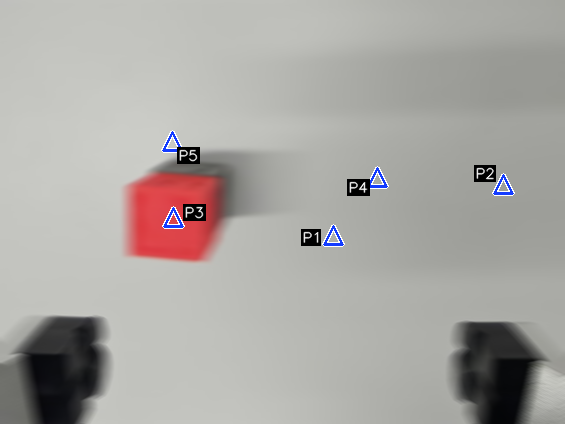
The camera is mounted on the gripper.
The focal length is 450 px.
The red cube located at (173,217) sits 324 millimetres from the camera.
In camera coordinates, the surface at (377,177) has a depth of 416 millimetres.
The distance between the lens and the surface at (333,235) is 432 millimetres.
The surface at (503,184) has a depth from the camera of 413 millimetres.
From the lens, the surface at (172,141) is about 414 millimetres away.
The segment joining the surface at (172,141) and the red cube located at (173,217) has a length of 116 millimetres.
